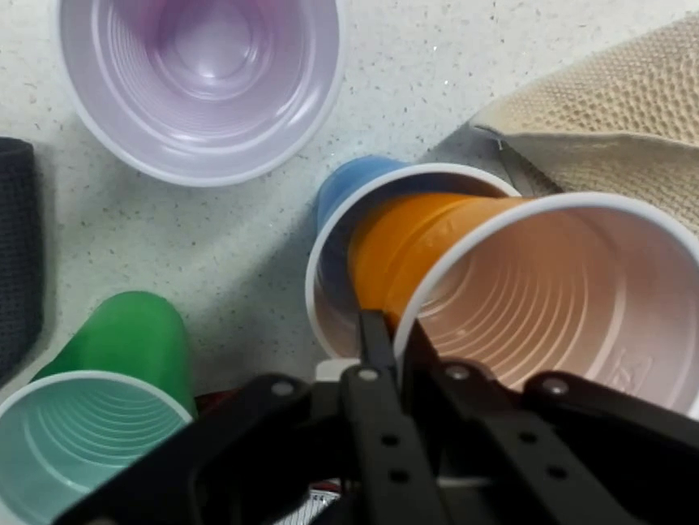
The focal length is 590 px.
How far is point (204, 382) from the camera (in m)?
0.37
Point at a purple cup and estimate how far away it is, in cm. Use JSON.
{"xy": [203, 75], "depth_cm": 29.6}
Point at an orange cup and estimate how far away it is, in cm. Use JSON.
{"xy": [405, 234], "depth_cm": 19.0}
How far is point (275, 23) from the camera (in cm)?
28.3
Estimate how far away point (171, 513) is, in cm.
8.9
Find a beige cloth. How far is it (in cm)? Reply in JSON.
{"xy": [654, 124], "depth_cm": 28.4}
